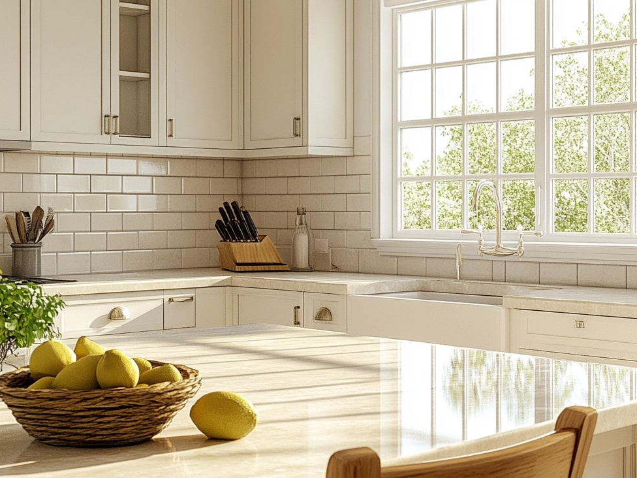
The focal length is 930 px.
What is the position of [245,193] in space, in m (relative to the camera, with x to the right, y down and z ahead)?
(-0.44, -0.27, 5.58)

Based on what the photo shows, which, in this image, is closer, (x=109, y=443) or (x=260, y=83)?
(x=109, y=443)

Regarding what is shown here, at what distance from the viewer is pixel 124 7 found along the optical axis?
15.3 ft

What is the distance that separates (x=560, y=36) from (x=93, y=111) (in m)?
2.26

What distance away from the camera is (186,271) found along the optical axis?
16.3 feet

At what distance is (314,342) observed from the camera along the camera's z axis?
2363 mm

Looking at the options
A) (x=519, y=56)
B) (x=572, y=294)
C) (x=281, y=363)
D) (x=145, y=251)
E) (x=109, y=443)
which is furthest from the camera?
(x=145, y=251)

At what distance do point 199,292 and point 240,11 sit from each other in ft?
5.34

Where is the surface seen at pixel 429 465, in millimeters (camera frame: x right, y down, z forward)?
(112, 228, 930)

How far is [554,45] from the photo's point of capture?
428cm

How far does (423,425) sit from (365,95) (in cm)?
363

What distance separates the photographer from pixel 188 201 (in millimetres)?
5330

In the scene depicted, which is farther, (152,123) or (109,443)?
(152,123)

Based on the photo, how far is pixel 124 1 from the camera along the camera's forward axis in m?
4.70

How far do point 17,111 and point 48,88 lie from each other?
197mm

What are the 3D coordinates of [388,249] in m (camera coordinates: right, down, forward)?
(0.36, 0.06, 4.77)

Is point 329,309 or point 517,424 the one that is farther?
point 329,309

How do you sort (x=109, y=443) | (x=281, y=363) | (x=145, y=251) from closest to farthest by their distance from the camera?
(x=109, y=443) → (x=281, y=363) → (x=145, y=251)

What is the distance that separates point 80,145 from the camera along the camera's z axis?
14.7ft

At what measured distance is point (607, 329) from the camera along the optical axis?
10.5ft

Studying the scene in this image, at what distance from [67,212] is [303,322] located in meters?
1.47

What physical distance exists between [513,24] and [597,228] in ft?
9.51

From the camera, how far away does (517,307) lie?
11.5 feet
